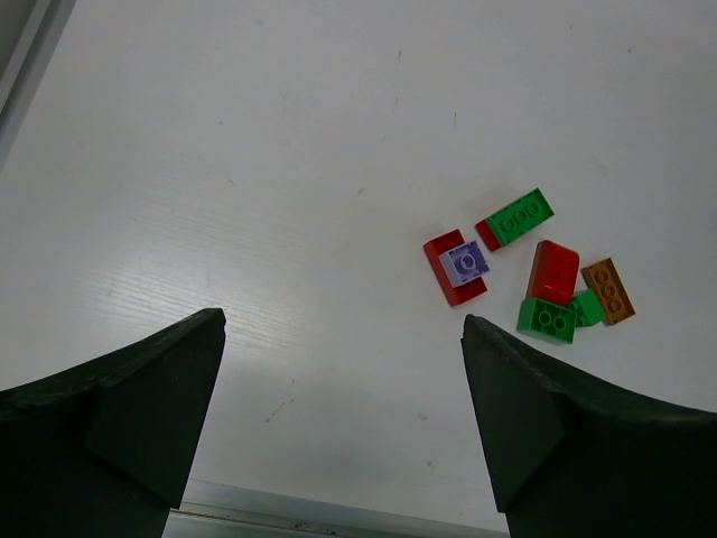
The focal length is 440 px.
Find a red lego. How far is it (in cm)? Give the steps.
Pixel: (556, 263)
Opposite edges: (548, 300), (560, 246)
Span in pixels = √((560 − 548)² + (300 − 246)²) = 55 px
Actual span ≈ 5.5 cm
Distance from the camera = focal length × actual span ÷ span in pixels = 440 × 5.5 ÷ 55 = 44.0 cm
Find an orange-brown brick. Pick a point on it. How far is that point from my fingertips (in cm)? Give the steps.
Where the fingertips would meet: pixel (340, 322), depth ≈ 14.9 cm
Orange-brown brick: pixel (601, 275), depth ≈ 45.0 cm
Ahead = object depth − fingertip depth = 45.0 − 14.9 = 30.1 cm
Right of the fingertips ≈ 25.6 cm
Down from the fingertips ≈ -1.4 cm
Straight-line distance = √(ahead² + right² + down²) = √(30.1² + 25.6² + (-1.4)²) = 39.5 cm
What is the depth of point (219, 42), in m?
0.409
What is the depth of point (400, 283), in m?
0.406
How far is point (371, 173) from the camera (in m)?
0.419
